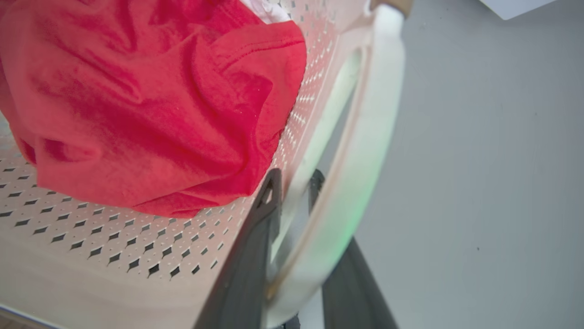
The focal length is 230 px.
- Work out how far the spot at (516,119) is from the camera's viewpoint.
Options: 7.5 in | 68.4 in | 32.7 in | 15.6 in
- 15.6 in
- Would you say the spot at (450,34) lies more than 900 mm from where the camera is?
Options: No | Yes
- No
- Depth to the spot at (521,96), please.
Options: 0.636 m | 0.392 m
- 0.392 m
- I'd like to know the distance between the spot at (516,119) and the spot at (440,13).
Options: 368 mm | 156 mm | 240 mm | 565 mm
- 240 mm
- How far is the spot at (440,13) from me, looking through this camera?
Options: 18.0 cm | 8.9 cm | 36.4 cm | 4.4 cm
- 36.4 cm
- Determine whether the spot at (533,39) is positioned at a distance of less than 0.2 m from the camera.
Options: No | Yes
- No
